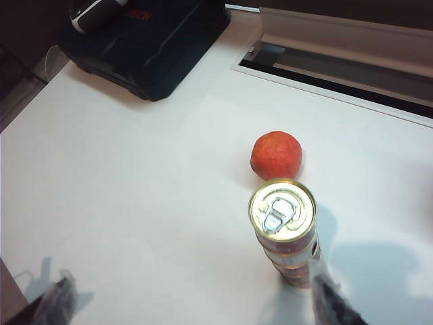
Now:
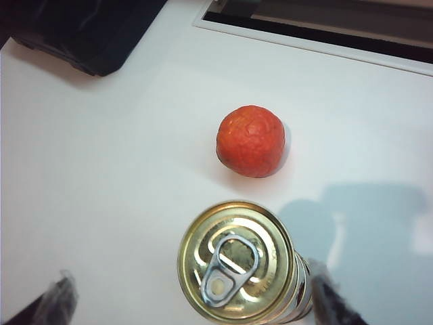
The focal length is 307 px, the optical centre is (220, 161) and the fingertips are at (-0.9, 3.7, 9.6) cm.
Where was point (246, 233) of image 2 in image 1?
[289, 197]
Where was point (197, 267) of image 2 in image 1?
[259, 213]
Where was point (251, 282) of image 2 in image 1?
[290, 223]
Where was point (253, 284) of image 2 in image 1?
[291, 224]
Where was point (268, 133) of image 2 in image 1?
[291, 151]
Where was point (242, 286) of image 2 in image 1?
[285, 224]
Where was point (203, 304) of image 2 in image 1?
[263, 232]
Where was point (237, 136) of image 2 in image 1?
[269, 151]
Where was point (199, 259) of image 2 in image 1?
[260, 209]
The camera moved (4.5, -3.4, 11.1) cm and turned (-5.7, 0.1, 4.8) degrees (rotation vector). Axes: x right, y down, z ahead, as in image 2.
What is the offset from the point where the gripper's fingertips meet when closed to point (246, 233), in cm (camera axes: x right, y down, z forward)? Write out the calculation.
Same point in image 1: (289, 197)
Lens distortion: small
Without the rotation = (289, 197) rotated by (5.7, -0.1, -4.8) degrees = (290, 160)
Parallax in y = 160 - 233 = -73 px
Pixels from centre = 160 - 161 = -1 px
Depth = (focal length * move down - pixels from centre * move ahead) / parallax = (307 * (-3.4) - (-1) * 11.1) / (-73) = (-1043.8 - (-11.1)) / (-73) = -1032.7 / (-73) = 14.1 cm
Right of the camera = (x - centre x) * depth / focal length = (246 - 220) * 14.1 / 307 = 1.2 cm
Down from the camera = (y - centre y) * depth / focal length = (233 - 161) * 14.1 / 307 = 3.3 cm
Offset = (right, down, depth) - fingertips = (1.2, 3.3, 14.1) - (-0.9, 3.7, 9.6) = (2.1, -0.4, 4.5) cm
Would closing now pinch that exact spot? no
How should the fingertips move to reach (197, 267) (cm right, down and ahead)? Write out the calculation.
Same point in image 1: (259, 213)
Lens distortion: small
Without the rotation = (259, 213) rotated by (5.7, -0.1, -4.8) degrees = (261, 179)
Parallax in y = 179 - 267 = -88 px
Pixels from centre = 179 - 161 = 18 px
Depth = (focal length * move down - pixels from centre * move ahead) / parallax = (307 * (-3.4) - 18 * 11.1) / (-88) = (-1043.8 - 199.8) / (-88) = -1243.6 / (-88) = 14.1 cm
Right of the camera = (x - centre x) * depth / focal length = (197 - 220) * 14.1 / 307 = -1.1 cm
Down from the camera = (y - centre y) * depth / focal length = (267 - 161) * 14.1 / 307 = 4.9 cm
Offset = (right, down, depth) - fingertips = (-1.1, 4.9, 14.1) - (-0.9, 3.7, 9.6) = (-0.2, 1.2, 4.5) cm
Would closing now pinch that exact spot? no
